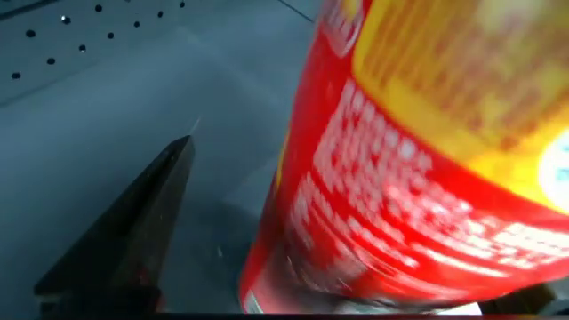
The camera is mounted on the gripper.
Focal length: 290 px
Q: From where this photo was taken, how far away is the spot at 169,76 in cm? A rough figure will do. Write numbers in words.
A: Twenty-four centimetres.
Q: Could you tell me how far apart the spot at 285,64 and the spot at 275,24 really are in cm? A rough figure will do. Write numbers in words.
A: Five centimetres.
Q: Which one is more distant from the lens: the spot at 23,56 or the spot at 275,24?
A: The spot at 275,24.
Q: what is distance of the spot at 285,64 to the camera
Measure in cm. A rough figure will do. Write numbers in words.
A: Twenty-seven centimetres.
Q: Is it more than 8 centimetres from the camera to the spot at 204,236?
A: Yes.
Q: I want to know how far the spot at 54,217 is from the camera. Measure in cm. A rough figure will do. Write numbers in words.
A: Seventeen centimetres.
